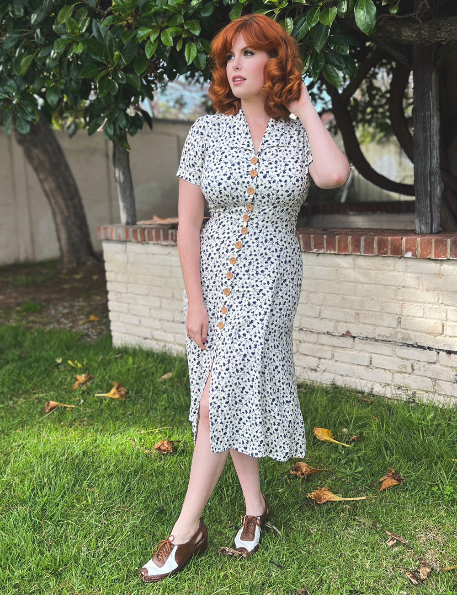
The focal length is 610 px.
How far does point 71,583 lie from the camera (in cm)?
213

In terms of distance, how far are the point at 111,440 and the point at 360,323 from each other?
1.52 metres

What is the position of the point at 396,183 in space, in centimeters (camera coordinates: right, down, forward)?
(144, -97, 520)

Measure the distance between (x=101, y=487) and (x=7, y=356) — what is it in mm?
2262

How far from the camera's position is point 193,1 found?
9.27 feet

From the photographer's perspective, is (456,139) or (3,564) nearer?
(3,564)

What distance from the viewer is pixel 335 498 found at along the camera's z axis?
8.41 feet

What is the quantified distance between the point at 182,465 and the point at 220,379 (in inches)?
35.7

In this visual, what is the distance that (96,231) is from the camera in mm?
10633

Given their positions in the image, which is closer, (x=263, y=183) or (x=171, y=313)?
(x=263, y=183)

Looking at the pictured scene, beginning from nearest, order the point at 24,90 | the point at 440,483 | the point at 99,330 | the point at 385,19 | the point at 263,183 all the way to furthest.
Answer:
the point at 263,183 → the point at 440,483 → the point at 385,19 → the point at 24,90 → the point at 99,330

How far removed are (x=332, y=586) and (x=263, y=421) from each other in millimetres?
599

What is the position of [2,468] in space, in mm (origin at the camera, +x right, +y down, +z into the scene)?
(-1075, 816, 2906)

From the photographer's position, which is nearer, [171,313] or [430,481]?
[430,481]

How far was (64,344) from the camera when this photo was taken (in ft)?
16.1

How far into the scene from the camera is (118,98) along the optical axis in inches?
143

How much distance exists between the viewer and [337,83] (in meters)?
2.77

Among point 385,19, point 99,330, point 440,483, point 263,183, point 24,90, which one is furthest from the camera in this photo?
point 99,330

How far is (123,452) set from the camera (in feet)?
9.90

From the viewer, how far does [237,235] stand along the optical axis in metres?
2.19

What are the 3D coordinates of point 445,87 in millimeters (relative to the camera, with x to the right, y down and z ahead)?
(1629, -1574, 4582)

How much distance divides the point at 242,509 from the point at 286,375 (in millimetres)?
674

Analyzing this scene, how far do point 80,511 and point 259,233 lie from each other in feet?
4.56
